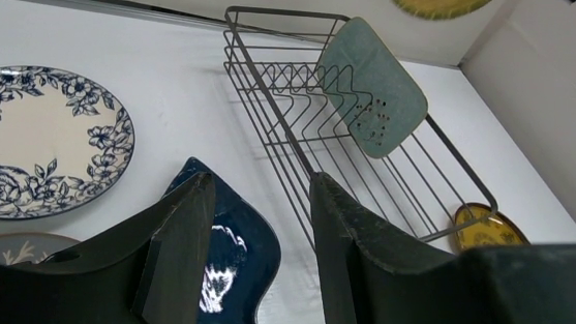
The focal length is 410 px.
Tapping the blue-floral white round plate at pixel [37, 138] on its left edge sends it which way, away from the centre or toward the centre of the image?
toward the centre
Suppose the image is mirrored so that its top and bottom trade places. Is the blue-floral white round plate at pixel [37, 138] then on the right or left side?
left
